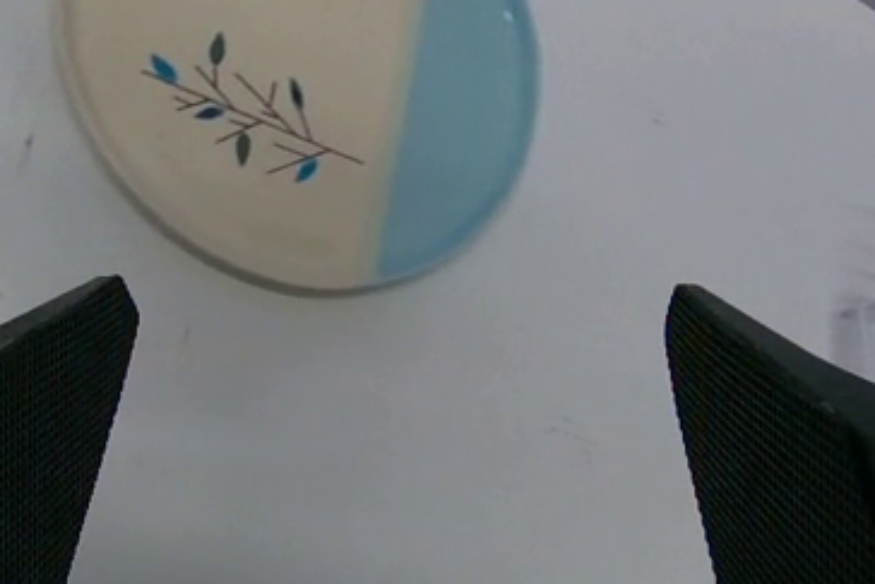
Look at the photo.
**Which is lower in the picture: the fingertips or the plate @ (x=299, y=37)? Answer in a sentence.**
The fingertips are lower in the picture.

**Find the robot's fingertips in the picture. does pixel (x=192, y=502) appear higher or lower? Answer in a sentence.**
In the picture, pixel (x=192, y=502) appears lower than the robot's fingertips.

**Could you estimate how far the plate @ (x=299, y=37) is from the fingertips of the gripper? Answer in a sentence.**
The plate @ (x=299, y=37) lies roughly 25.2 cm from the fingertips.

